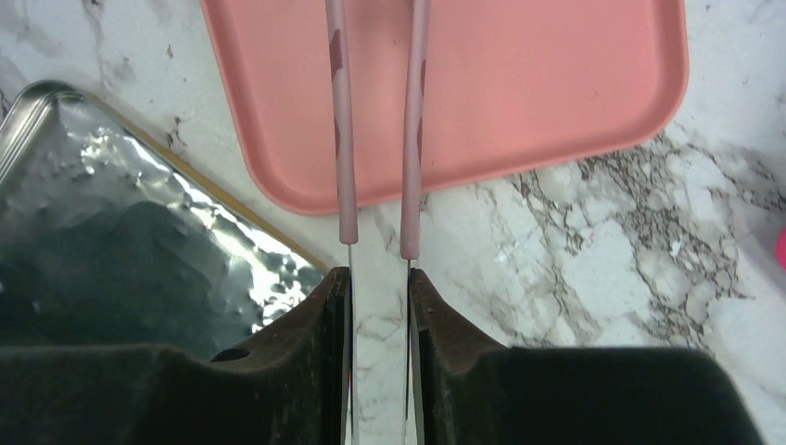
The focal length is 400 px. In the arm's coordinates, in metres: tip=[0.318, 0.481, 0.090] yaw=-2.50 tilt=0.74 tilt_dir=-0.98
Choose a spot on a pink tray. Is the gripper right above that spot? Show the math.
Pink tray: at (558, 79)
Where the gripper would land: (381, 242)
Gap right in the image ≈ 0.091 m
Gap up in the image ≈ 0.084 m
Image right, in the arm's axes = (cos(yaw), sin(yaw)) = (cos(-2.50), sin(-2.50)) = (-0.801, -0.598)
Image up, in the arm's axes = (-sin(yaw), cos(yaw)) = (0.598, -0.801)
Move = gap right · image right + gap up · image up = 0.091 · (-0.801, -0.598) + 0.084 · (0.598, -0.801) = (-0.023, -0.122) m
Target = tip + move = (0.318, 0.481) + (-0.023, -0.122) = (0.295, 0.359) m
Distance to move = √((-0.023)² + (-0.122)²) = 0.124 m
Lined up (within 0.02 m)? 0.124 ≥ 0.02, so no
